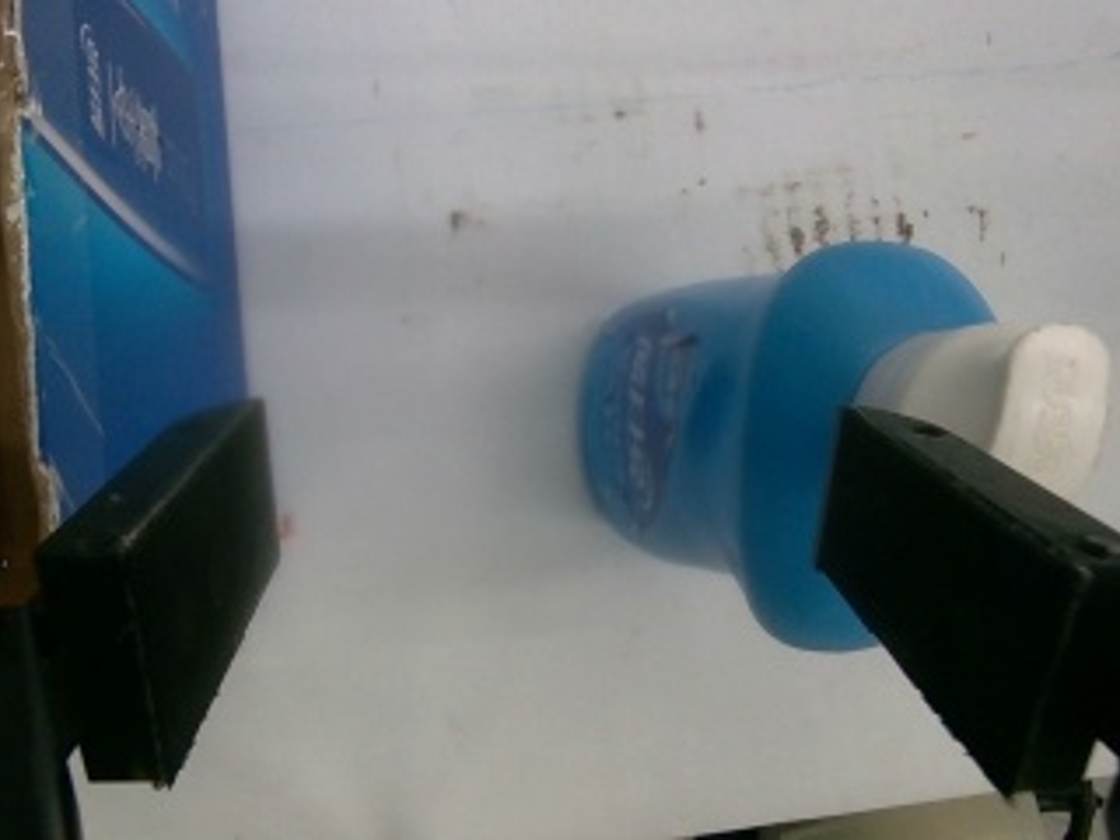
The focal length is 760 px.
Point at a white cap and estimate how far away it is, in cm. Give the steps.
Pixel: (1006, 383)
Opposite edges: (914, 339), (1102, 425)
Size in the image = √((1102 - 914)² + (425 - 339)²) = 207 px
Physical size ≈ 3.0 cm
Distance = focal length · physical size / size in the image = 760 · 3.0 / 207 = 11.0 cm
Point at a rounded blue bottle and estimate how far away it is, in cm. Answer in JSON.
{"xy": [733, 358], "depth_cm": 15.6}
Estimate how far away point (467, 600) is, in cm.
30.0
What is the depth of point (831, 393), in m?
0.13
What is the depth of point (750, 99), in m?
0.30
